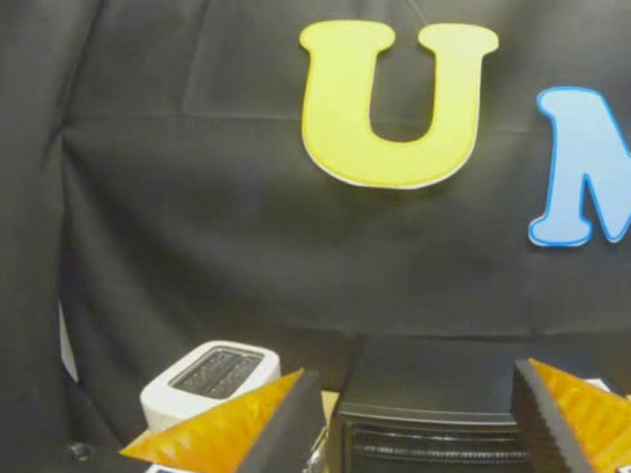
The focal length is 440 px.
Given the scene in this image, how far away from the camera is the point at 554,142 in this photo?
623mm

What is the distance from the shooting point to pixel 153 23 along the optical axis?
29.17 inches

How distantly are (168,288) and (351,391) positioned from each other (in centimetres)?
50.4

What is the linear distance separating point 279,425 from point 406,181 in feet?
2.004

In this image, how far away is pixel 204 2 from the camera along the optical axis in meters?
0.734

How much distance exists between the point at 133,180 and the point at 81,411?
679mm

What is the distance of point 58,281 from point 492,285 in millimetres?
835

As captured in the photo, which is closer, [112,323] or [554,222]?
[554,222]

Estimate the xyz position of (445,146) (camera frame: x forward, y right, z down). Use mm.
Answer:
(663, 209, -165)

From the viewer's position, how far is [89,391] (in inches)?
36.01

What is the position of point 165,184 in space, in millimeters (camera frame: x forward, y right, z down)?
(782, -288, -102)

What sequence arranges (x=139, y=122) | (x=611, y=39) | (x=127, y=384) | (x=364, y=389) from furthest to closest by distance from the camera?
1. (x=127, y=384)
2. (x=139, y=122)
3. (x=611, y=39)
4. (x=364, y=389)

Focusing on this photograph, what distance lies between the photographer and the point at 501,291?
26.73 inches

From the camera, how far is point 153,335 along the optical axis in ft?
2.836

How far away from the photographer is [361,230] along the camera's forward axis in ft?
2.360

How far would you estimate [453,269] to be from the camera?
69.3 cm

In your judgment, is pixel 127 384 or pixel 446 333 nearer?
pixel 446 333

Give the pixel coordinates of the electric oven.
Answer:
(437, 435)

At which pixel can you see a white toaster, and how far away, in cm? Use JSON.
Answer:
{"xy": [210, 379], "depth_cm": 54.7}
